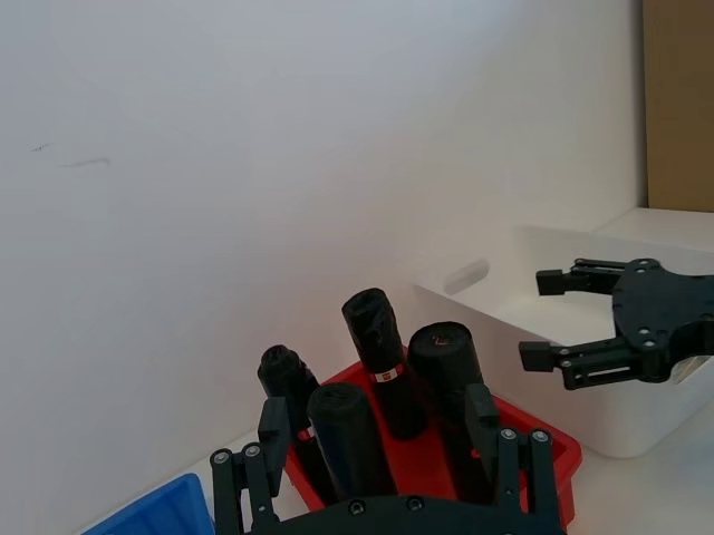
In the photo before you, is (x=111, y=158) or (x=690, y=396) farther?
(x=111, y=158)

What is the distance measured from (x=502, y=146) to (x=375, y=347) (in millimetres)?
413

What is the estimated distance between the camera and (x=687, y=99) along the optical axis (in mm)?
718

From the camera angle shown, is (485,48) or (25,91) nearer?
(25,91)

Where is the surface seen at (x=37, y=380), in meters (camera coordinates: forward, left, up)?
(0.425, 0.314, -0.116)

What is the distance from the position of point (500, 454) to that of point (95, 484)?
1.610 ft

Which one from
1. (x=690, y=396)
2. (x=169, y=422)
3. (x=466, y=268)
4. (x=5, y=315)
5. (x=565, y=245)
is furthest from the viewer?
(x=466, y=268)

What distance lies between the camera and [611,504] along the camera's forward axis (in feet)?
1.11

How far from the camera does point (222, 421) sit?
20.78 inches

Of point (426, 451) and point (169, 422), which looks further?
point (169, 422)

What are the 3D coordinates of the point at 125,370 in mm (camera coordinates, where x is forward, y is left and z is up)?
(463, 248, -116)

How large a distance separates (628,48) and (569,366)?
761mm

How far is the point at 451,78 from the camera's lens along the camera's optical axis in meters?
0.59

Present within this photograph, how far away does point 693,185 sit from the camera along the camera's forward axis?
75.3 centimetres

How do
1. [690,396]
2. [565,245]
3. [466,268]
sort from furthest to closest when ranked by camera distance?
[466,268], [565,245], [690,396]

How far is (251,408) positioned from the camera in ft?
1.78

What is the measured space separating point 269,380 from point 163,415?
21.2cm

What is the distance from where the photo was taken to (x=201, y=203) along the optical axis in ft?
1.54

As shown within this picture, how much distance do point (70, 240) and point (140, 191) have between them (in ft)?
0.26

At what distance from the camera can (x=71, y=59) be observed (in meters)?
0.40

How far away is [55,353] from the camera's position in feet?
1.41

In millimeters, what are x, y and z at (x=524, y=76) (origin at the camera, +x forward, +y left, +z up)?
(657, -249, 279)

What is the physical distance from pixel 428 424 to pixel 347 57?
0.42m
